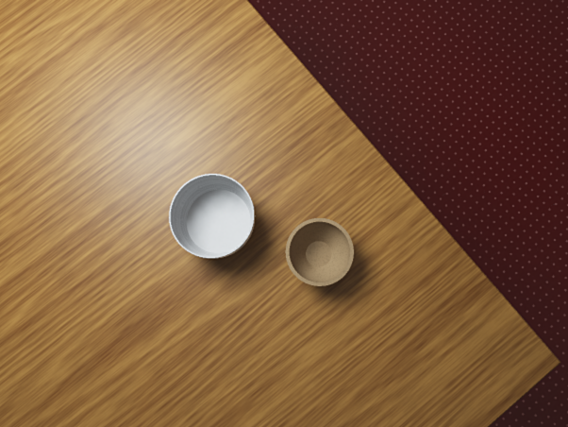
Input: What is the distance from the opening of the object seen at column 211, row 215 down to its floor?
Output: 2 inches
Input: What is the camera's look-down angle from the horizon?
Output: 81 deg
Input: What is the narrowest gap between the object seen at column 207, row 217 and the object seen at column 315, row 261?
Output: 2 inches
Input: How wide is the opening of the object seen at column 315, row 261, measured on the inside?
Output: 3 inches
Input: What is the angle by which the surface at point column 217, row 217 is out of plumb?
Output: 90 deg
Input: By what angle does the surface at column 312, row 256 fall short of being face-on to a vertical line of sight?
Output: 1 deg
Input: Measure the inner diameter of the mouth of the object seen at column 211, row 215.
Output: 4 inches
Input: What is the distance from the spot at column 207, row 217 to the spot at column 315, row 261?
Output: 7 inches
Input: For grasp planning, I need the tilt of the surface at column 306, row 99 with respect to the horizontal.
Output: 0 deg
